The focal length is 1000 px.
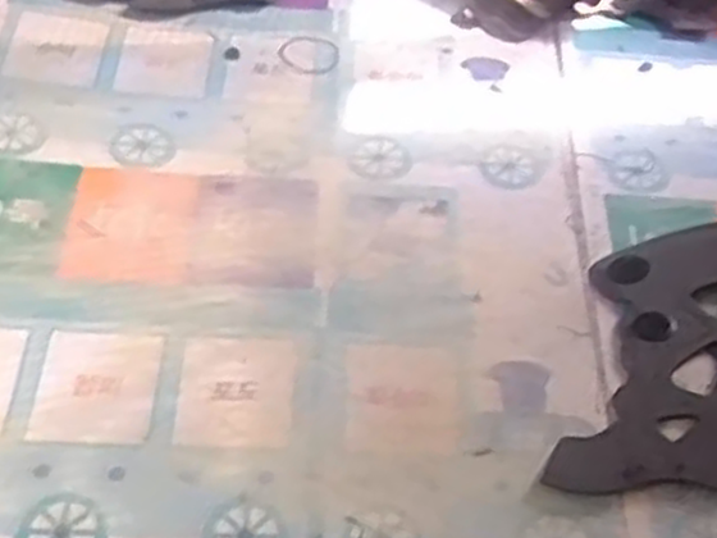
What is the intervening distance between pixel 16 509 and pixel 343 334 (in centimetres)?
18.9

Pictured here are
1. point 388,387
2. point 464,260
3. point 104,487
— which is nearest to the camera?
point 104,487

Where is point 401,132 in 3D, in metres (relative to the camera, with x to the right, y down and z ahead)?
(0.029, -0.092, 0.677)

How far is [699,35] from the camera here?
766 millimetres

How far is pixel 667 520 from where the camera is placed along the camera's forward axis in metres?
0.496

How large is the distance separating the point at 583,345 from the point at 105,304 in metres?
0.269

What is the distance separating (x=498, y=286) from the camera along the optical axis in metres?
0.588

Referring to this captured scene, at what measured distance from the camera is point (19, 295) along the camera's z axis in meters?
0.559

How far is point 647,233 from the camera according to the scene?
25.23 inches

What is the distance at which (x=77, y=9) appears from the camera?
2.390 feet

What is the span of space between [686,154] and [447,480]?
315mm

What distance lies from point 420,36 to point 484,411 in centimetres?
33.5

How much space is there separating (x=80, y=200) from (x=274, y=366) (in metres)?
0.172

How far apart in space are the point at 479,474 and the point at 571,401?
2.77 inches

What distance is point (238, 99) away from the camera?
68.3 centimetres

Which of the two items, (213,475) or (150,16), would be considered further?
(150,16)

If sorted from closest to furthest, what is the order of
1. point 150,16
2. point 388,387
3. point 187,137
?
point 388,387 < point 187,137 < point 150,16

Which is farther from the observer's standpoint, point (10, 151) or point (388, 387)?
point (10, 151)

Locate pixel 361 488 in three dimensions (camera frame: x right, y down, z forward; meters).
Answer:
(0.002, 0.108, 0.495)

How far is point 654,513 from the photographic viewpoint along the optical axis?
1.630 ft

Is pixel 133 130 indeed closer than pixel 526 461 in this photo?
No

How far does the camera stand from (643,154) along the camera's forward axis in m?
0.682

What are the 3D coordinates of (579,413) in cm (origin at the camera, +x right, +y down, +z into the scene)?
(11.9, 7.8, 53.5)
